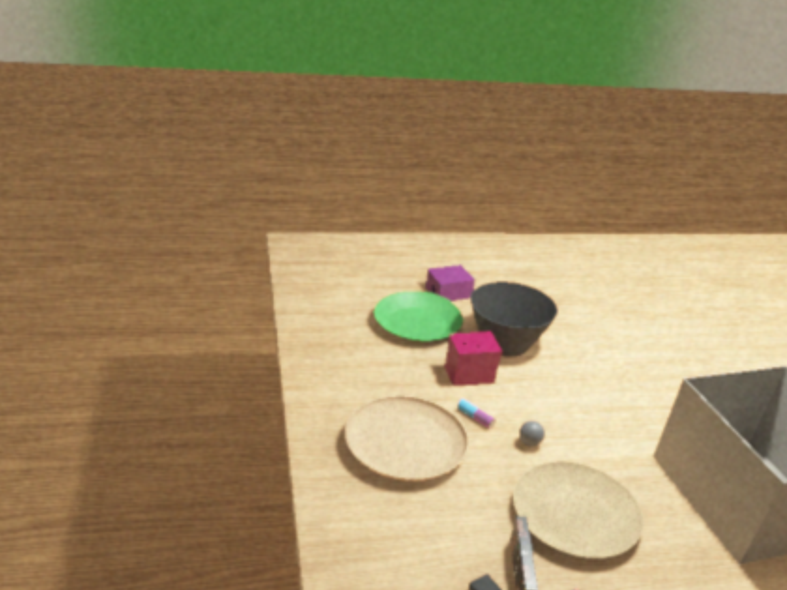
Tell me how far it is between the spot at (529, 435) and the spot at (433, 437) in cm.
14.2 centimeters
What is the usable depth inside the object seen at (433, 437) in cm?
1.7 centimeters
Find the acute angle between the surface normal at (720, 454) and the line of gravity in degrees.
90°
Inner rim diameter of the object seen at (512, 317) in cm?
14.9 centimeters
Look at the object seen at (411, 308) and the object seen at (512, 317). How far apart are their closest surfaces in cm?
2.7 centimeters
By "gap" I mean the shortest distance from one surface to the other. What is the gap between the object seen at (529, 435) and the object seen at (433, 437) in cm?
7.9 centimeters
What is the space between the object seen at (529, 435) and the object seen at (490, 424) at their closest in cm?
4.1 centimeters
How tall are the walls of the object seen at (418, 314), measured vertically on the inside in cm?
1.9 centimeters
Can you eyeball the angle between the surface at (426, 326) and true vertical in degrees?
90°
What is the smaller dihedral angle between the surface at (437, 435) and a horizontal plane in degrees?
1°
